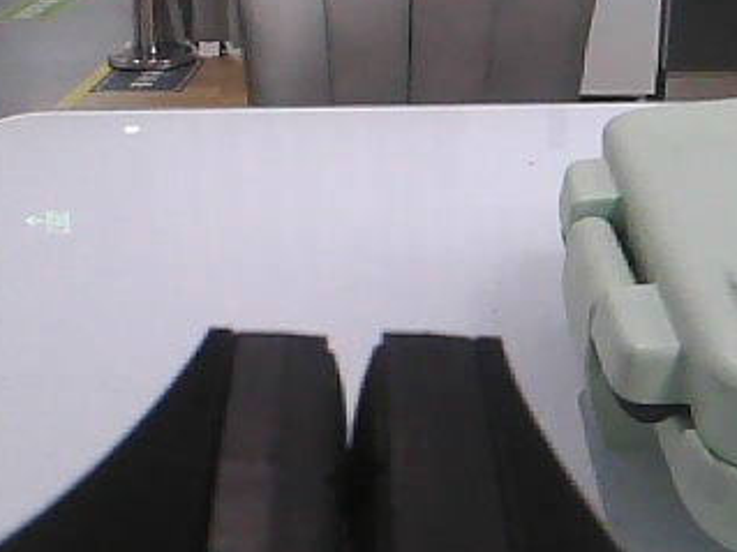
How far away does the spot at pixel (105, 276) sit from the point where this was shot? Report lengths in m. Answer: Around 0.649 m.
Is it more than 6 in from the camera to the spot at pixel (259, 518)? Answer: No
